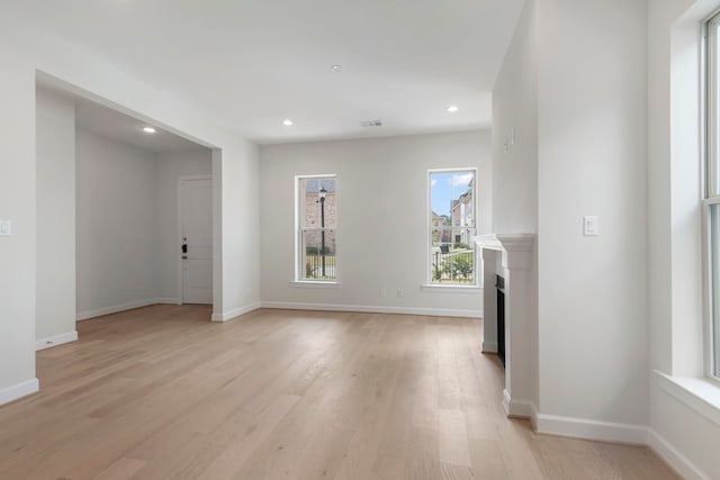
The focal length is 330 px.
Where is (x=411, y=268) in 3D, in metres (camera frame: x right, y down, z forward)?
(0.80, 0.44, 5.21)

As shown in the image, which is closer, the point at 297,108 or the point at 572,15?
the point at 572,15

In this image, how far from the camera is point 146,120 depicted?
11.9 ft

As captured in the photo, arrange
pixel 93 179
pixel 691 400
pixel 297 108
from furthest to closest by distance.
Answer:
1. pixel 93 179
2. pixel 297 108
3. pixel 691 400

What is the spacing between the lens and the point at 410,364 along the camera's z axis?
3.11 meters

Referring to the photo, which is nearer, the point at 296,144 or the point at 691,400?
the point at 691,400

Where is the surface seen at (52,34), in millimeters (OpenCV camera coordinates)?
(-2441, -1633, 2633)

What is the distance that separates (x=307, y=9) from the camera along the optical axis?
237 centimetres

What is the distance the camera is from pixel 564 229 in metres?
1.97

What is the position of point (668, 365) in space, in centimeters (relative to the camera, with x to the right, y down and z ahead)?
(159, 65, 171)

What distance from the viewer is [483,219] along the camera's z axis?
4.98m

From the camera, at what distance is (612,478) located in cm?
159

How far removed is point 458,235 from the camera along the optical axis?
520 cm

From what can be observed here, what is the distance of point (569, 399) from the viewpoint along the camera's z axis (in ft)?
6.43

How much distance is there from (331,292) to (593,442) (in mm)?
4076

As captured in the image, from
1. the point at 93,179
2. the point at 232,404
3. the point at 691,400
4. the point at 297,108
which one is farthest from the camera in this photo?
the point at 93,179

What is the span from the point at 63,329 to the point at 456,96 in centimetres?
525

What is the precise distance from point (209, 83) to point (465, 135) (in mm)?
3546

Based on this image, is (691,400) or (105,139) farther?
(105,139)

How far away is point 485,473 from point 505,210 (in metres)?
2.09

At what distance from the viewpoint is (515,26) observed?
2549 millimetres

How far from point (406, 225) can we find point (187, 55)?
138 inches

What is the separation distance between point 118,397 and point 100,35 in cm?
284
